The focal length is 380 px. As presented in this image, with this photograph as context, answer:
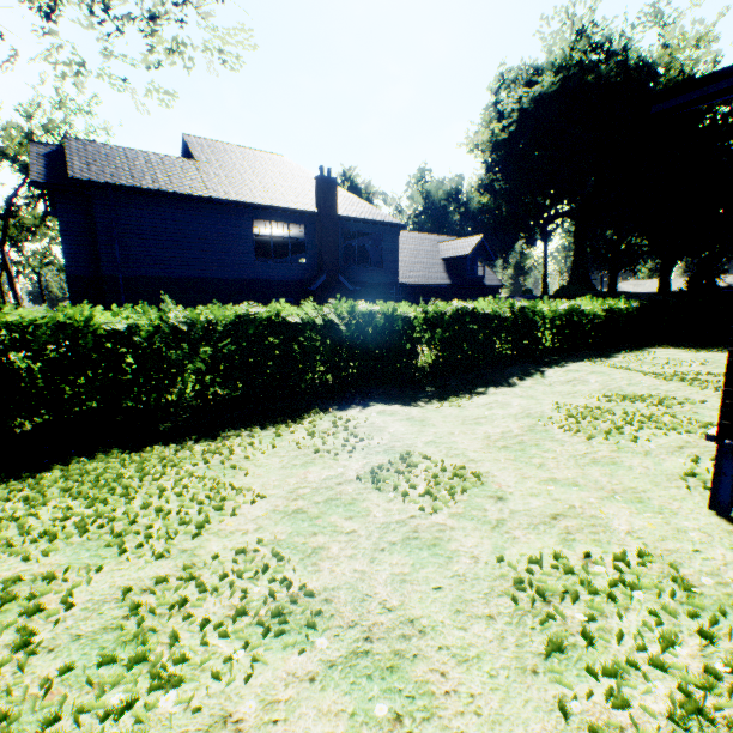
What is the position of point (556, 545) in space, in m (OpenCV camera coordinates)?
(1.88, 1.77, 3.75)

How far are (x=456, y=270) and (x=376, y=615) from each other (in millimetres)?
27541

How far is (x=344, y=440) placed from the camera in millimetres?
6687

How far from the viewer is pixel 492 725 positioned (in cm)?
217

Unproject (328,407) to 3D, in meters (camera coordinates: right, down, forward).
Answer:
(-0.87, 0.96, 8.92)

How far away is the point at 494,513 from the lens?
435 centimetres

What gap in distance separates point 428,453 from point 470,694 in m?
3.87

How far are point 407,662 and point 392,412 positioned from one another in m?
6.05

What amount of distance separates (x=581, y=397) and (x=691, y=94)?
27.5 feet

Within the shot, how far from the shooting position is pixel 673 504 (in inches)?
185

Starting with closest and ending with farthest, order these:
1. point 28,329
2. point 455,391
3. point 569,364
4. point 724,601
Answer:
1. point 724,601
2. point 28,329
3. point 455,391
4. point 569,364

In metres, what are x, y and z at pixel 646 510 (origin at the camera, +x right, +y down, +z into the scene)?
(3.32, 1.71, 4.49)

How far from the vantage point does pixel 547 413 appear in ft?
28.4

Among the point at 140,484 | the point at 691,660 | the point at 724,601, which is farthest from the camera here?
the point at 140,484

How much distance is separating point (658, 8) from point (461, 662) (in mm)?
59846

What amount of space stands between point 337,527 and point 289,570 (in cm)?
77

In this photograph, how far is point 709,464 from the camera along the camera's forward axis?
5.90 m

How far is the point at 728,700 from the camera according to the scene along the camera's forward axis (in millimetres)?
2178

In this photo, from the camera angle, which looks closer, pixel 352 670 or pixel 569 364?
pixel 352 670

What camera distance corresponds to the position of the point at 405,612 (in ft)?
9.80

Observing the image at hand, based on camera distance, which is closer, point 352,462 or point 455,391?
point 352,462

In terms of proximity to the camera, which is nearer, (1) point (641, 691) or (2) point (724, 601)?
(1) point (641, 691)

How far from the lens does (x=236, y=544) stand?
393cm
